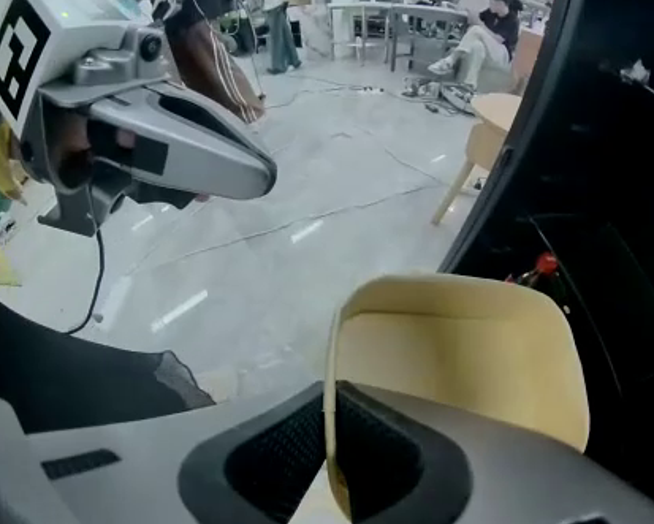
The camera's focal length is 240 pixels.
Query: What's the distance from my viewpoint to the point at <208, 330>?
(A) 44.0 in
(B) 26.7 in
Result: (B)
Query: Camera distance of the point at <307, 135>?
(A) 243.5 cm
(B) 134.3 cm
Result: (B)
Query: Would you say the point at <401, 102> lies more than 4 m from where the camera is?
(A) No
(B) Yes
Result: (A)
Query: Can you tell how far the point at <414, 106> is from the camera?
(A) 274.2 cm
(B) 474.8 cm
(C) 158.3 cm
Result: (C)
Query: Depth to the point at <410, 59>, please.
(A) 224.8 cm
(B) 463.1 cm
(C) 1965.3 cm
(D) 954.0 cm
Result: (A)
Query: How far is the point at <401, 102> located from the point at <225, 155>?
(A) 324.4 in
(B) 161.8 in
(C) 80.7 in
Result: (C)
